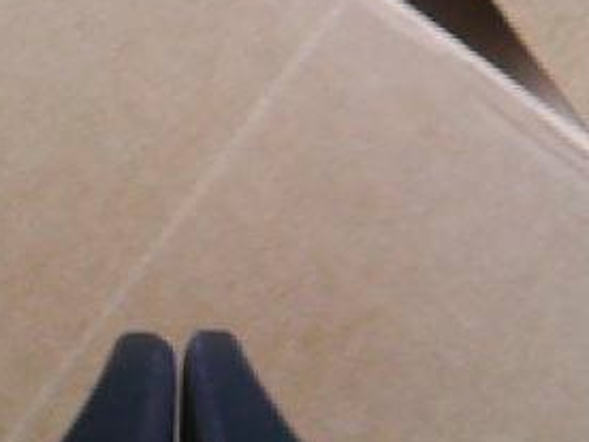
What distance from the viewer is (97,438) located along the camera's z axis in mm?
94

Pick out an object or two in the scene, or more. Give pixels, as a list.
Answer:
- box [99, 118]

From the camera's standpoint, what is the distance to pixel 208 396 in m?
0.10

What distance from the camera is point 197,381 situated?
10.6 cm

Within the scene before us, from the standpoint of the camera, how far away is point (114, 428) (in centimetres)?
9.5
